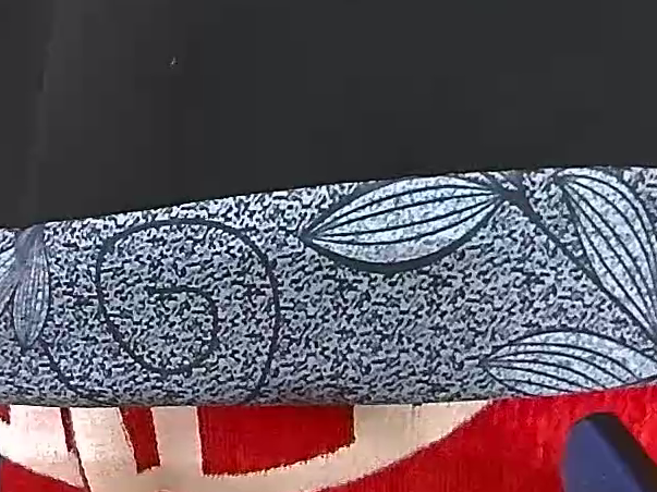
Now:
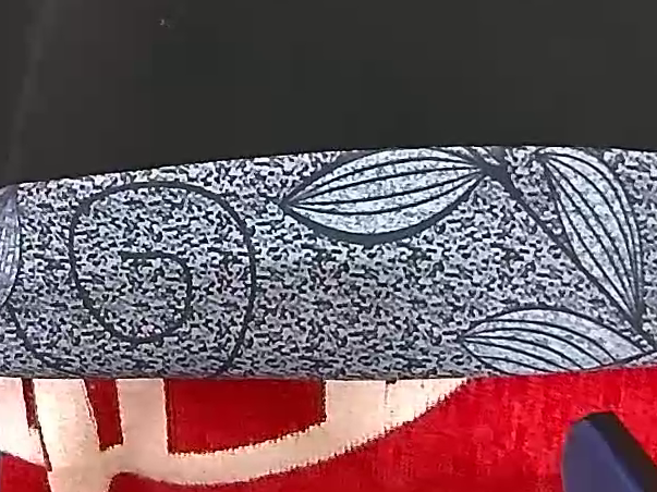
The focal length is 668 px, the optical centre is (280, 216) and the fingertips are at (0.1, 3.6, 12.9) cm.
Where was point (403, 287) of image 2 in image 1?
[425, 314]
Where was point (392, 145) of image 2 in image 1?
[409, 174]
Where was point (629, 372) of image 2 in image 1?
[653, 390]
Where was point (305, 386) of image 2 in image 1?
[334, 411]
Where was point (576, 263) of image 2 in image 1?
[598, 285]
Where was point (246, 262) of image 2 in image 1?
[269, 294]
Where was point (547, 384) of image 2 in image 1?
[572, 404]
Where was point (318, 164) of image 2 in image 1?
[336, 196]
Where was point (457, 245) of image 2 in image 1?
[477, 271]
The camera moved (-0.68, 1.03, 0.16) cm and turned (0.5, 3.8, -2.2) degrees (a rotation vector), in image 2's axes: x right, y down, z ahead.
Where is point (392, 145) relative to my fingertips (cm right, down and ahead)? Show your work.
Match in image 1: (409, 174)
Lens distortion: small
With the camera's turn undone = (409, 174) rotated by (-0.5, -3.8, 2.2) degrees = (365, 184)
Disparity in y = 184 - 145 = 39 px
Pixels from centre = 184 - 216 = -32 px
Depth = (focal length × move down - pixels from centre × move ahead) / disparity = (668 × 1.03 - (-32) × 0.16) / 39 = (688.04 - (-5.12)) / 39 = 693.16 / 39 = 17.8 cm
Right of the camera = (x - centre x) × depth / focal length = (392 - 280) × 17.8 / 668 = 3.0 cm
Down from the camera = (y - centre y) × depth / focal length = (145 - 216) × 17.8 / 668 = -1.9 cm
From the fingertips = (right, down, depth) - fingertips = (3.0, -1.9, 17.8) - (0.1, 3.6, 12.9) = (2.9, -5.5, 4.9) cm
Between the fingers? no
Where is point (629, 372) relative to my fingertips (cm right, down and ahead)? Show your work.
Match in image 1: (653, 390)
Lens distortion: too large to triangulate
Depth by eye ≈ 17.7 cm
Right of the camera ≈ 10.5 cm
Down from the camera ≈ 4.7 cm
From the fingertips = (right, down, depth) - fingertips = (10.5, 4.7, 17.7) - (0.1, 3.6, 12.9) = (10.4, 1.1, 4.8) cm
Between the fingers? no
